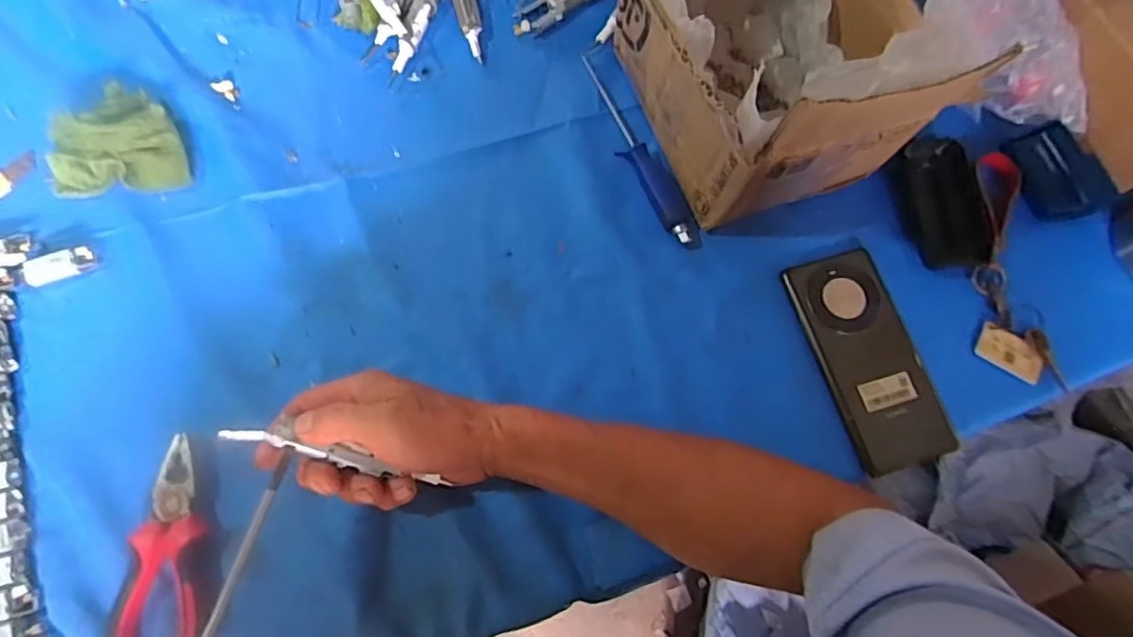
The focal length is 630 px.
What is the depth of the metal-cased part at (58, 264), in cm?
46.2
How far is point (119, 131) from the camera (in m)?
0.462
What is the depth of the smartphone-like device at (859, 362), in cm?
47.3
